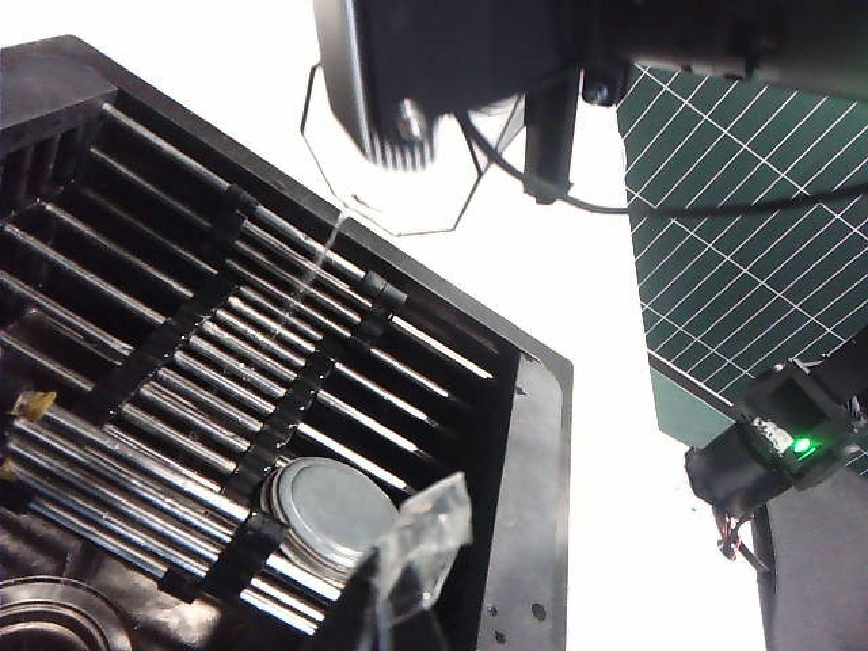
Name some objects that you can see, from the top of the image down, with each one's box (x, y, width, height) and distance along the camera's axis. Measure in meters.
- green cutting mat: [618, 69, 250, 332], 2.142 m
- round metal lid: [273, 457, 124, 111], 0.322 m
- round metal lid: [0, 576, 132, 75], 0.245 m

